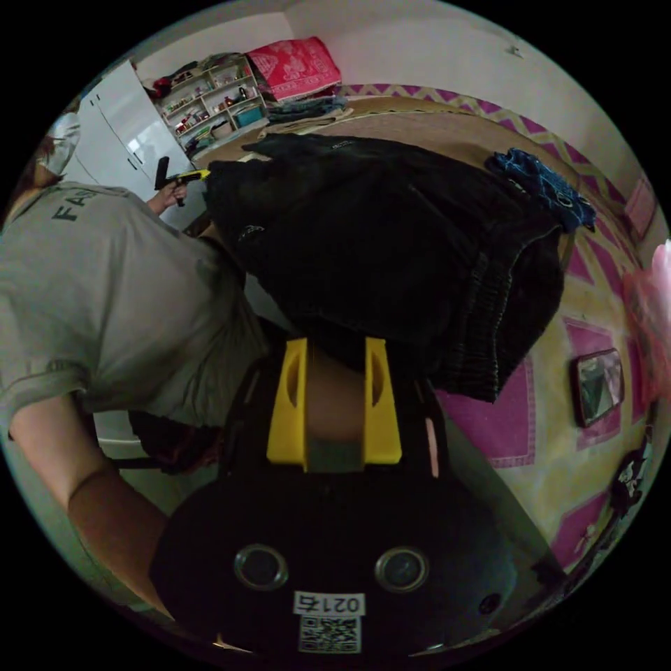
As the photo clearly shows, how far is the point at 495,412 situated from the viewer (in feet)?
0.555

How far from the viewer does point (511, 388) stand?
0.169 meters
